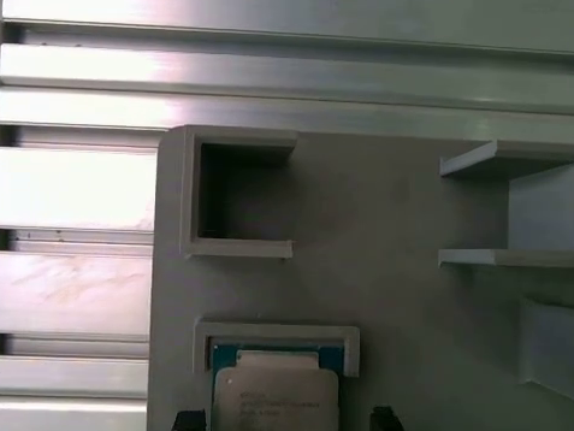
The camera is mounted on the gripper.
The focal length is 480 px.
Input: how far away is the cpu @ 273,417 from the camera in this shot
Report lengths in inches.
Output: 6.3
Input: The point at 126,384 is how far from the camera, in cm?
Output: 17.7
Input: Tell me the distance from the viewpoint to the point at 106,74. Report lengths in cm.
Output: 18.4
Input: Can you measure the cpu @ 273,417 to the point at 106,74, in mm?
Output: 142
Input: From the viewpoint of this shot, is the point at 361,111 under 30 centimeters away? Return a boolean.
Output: true
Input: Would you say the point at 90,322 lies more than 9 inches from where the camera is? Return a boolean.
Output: false
